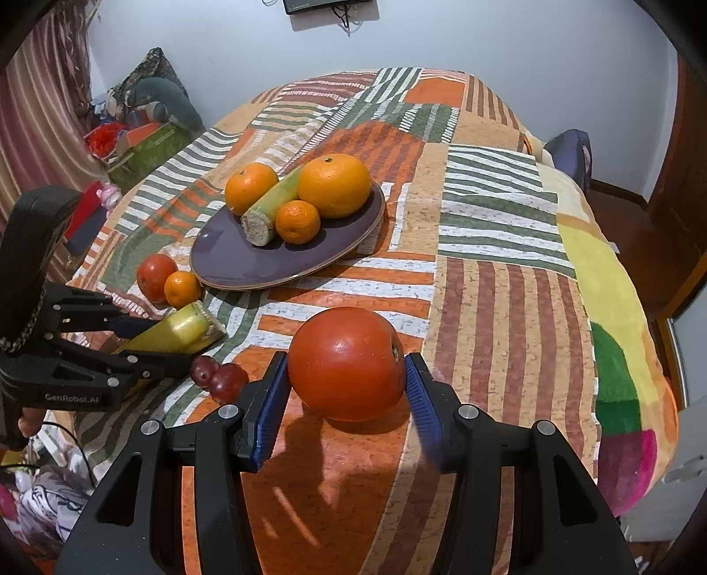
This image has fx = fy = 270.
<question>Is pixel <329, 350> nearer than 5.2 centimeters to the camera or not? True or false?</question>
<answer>False</answer>
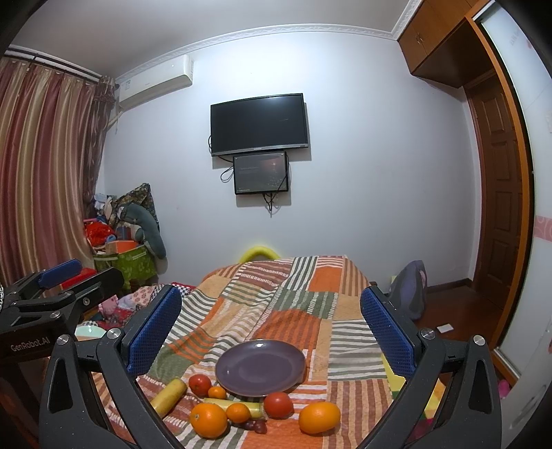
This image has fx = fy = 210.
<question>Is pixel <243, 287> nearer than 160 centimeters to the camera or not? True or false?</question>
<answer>True</answer>
